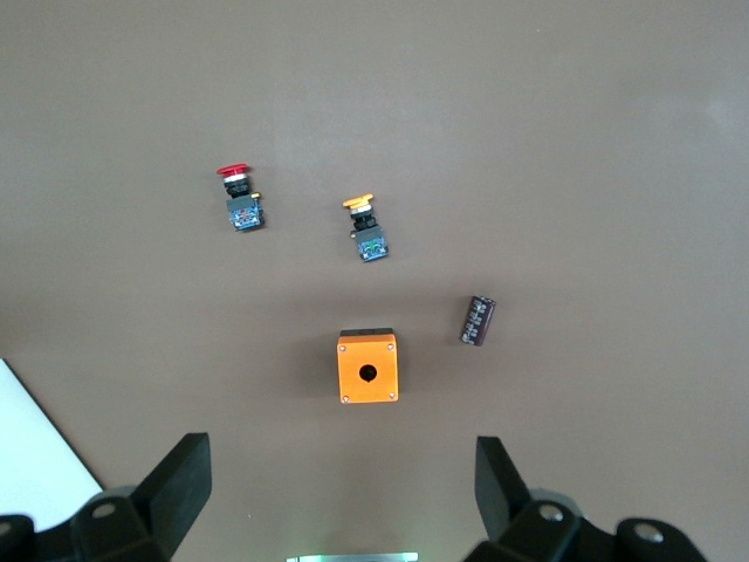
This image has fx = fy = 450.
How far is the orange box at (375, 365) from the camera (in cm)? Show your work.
True size ≈ 7.2 cm
Opposite edges: (338, 367), (396, 364)
Apparent size = √((396 - 338)² + (367 - 364)²) = 58 px
Distance from the camera = focal length · true size / apparent size = 450 · 7.2 / 58 = 55.9 cm
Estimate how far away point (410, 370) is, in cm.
62.5
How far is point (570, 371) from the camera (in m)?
0.630
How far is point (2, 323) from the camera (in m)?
0.600
